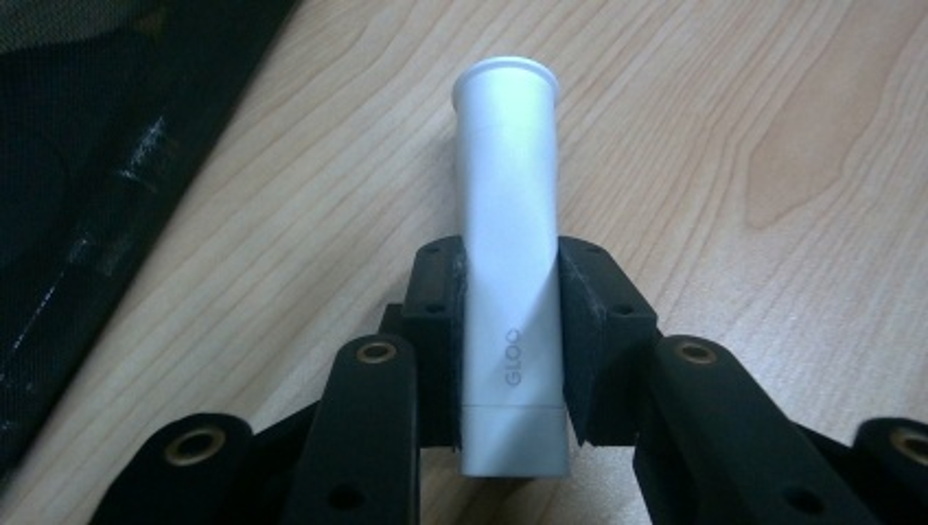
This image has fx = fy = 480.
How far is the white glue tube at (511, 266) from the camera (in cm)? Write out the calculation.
Physical span ≈ 1.7 cm
Opposite edges: (466, 268), (554, 266)
Apparent span = √((554 - 466)² + (268 - 266)²) = 88 px
Distance = focal length · physical span / apparent span = 480 · 1.7 / 88 = 9.3 cm
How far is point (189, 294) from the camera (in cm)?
11.7
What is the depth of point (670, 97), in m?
0.142
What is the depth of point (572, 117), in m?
0.139
